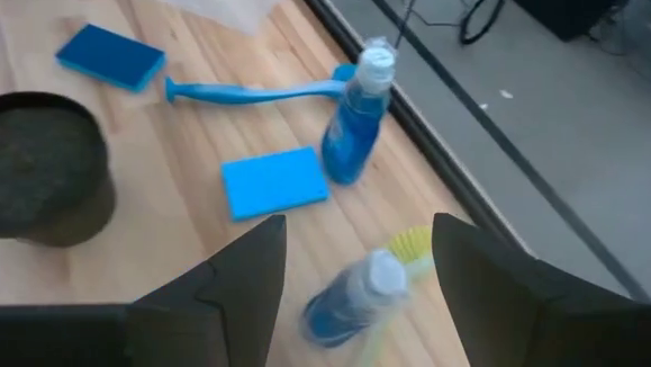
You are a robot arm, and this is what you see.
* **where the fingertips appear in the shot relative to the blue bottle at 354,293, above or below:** above
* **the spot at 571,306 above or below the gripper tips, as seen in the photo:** below
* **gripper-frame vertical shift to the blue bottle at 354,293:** down: 0.09 metres
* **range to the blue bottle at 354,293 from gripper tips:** 0.12 metres
